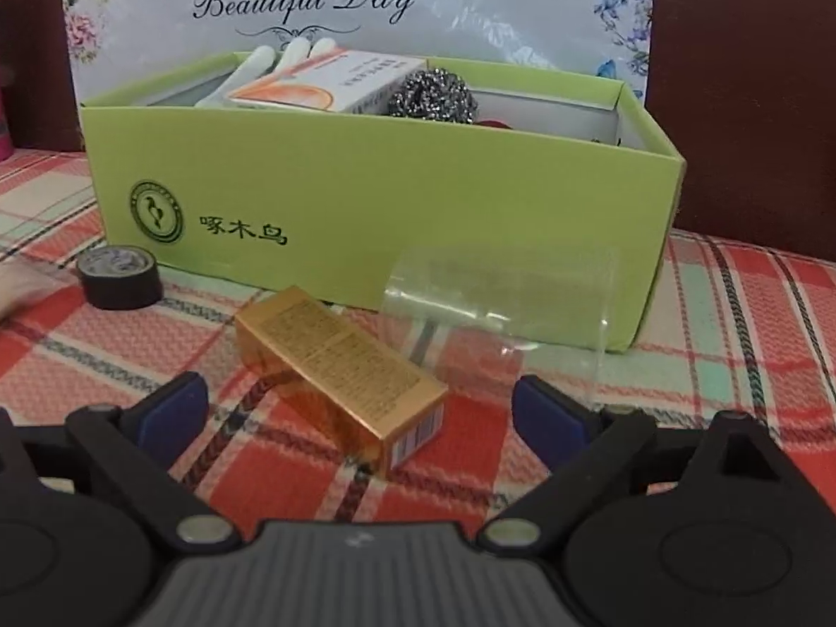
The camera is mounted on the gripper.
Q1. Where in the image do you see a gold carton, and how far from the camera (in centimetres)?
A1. (x=343, y=370), 17 centimetres

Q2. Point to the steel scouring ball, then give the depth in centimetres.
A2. (x=431, y=94), 23 centimetres

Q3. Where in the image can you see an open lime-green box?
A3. (x=378, y=211)

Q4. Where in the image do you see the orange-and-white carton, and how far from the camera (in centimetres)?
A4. (x=336, y=84), 25 centimetres

